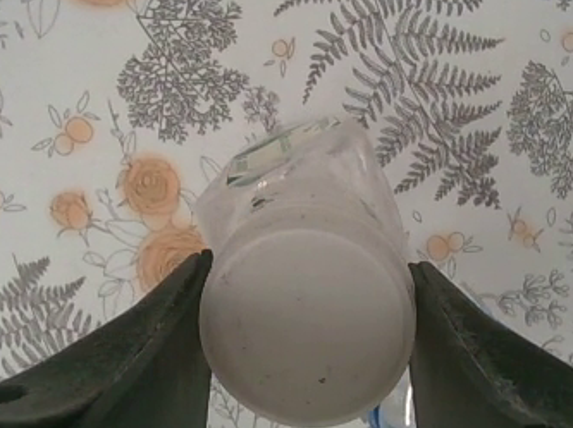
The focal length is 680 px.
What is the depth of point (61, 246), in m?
0.323
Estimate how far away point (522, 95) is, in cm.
33.7
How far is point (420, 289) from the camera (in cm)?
12.8
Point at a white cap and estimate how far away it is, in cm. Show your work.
Position in the image: (307, 337)
Endpoints: (307, 207), (307, 425)
Apparent size = 425 − 207 = 218 px
Physical size ≈ 4.0 cm
Distance from the camera = focal length × physical size / apparent size = 680 × 4.0 / 218 = 12.5 cm
